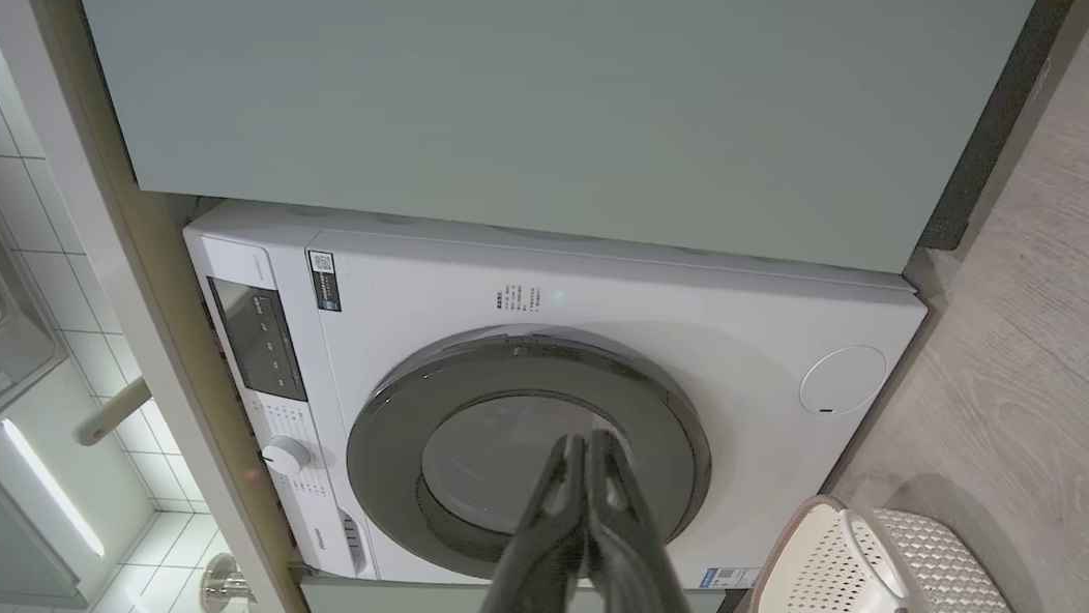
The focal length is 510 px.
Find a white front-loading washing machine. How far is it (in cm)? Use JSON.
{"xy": [439, 342], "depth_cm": 57.9}
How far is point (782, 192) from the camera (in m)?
0.512
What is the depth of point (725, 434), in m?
0.699
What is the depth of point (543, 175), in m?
0.486
